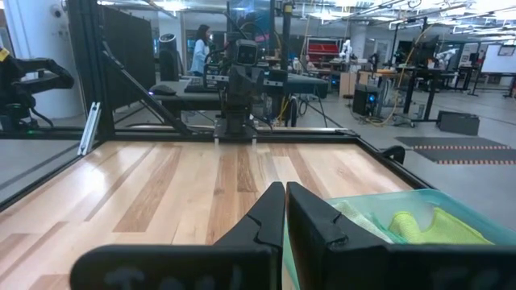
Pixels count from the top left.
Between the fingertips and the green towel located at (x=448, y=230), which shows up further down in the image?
The green towel located at (x=448, y=230).

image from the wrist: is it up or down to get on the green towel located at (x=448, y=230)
Down.

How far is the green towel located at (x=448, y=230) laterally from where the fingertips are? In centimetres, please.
Right 22.5 centimeters.

